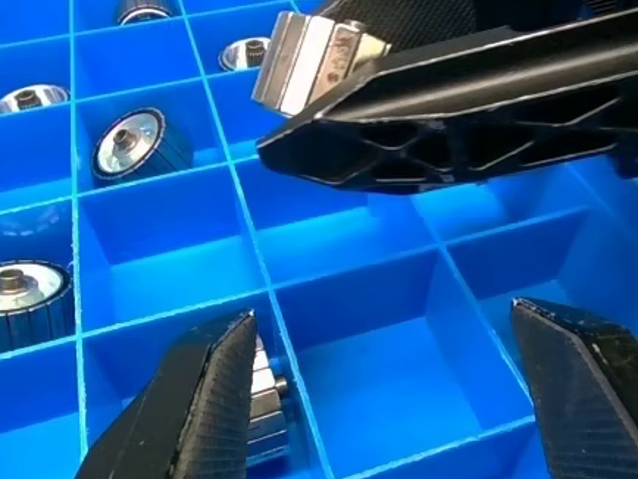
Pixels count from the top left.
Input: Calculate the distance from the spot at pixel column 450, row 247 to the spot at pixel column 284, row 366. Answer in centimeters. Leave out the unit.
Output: 6.1
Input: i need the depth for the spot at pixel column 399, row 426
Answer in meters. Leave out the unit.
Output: 0.171
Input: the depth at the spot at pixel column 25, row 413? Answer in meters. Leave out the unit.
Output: 0.164
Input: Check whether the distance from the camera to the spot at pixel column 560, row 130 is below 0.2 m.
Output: yes
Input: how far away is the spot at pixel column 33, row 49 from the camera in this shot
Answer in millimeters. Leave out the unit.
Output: 247
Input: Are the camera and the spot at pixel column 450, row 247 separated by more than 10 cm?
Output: yes
